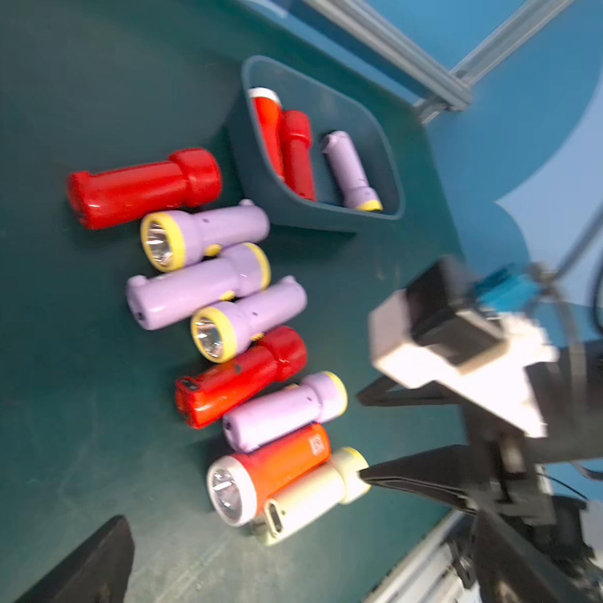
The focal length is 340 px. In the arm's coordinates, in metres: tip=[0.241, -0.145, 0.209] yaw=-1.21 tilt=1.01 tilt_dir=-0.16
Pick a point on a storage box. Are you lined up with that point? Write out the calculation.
Storage box: pixel (270, 203)
Spot straight below the gripper: (129, 473)
Gap right in the image: about 0.091 m
Gap up in the image: about 0.247 m
Image right, in the arm's axes = (cos(yaw), sin(yaw)) = (cos(-1.21), sin(-1.21)) = (0.353, -0.936)
Image up, in the arm's axes = (-sin(yaw), cos(yaw)) = (0.936, 0.353)
Move = gap right * image right + gap up * image up = 0.091 * (0.353, -0.936) + 0.247 * (0.936, 0.353) = (0.263, 0.002) m
New position = tip + move = (0.241, -0.145) + (0.263, 0.002) = (0.504, -0.143) m
Distance to move = sqrt(0.263^2 + 0.002^2) = 0.263 m
Lined up (within 0.02 m)? 0.263 >= 0.02, so no
